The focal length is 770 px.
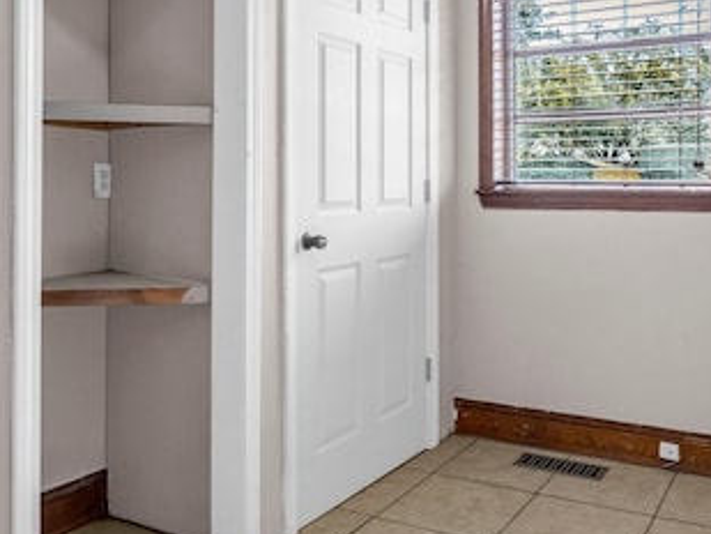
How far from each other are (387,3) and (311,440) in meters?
1.73

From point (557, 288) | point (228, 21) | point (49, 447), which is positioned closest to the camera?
point (228, 21)

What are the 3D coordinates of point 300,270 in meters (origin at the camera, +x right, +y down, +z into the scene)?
(-0.18, 0.00, 2.73)

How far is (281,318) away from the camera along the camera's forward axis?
2669 mm

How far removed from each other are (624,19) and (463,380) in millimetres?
1840

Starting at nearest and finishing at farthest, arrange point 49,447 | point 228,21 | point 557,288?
1. point 228,21
2. point 49,447
3. point 557,288

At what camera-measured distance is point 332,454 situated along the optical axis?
299 cm

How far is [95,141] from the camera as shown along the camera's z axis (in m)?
2.89

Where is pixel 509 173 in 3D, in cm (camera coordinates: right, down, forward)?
(73, -44, 355)

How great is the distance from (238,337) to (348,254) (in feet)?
2.07

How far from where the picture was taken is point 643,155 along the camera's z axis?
125 inches

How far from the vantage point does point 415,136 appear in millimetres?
3338

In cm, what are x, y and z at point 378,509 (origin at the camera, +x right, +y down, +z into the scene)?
(10, 88, 299)

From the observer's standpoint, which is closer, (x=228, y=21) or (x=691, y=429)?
(x=228, y=21)

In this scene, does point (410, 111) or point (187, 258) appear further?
point (410, 111)

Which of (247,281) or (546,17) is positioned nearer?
(247,281)

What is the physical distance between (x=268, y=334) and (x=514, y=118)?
1627mm

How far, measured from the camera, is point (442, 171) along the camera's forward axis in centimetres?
353

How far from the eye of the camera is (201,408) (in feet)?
8.87

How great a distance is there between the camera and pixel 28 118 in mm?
1852

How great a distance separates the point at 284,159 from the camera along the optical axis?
2588 millimetres

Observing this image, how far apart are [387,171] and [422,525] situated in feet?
4.39

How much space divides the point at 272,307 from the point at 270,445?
0.45 m
